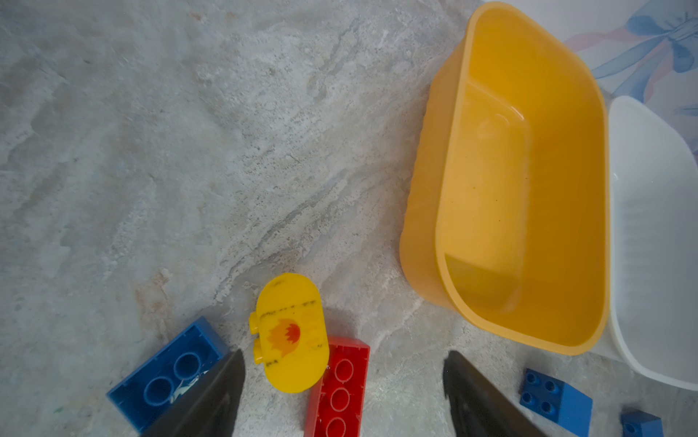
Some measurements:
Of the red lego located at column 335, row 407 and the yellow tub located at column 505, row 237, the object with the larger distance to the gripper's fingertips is the yellow tub.
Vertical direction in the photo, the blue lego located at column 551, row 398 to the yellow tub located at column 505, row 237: up.
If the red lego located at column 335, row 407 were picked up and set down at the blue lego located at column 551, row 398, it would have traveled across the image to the right.
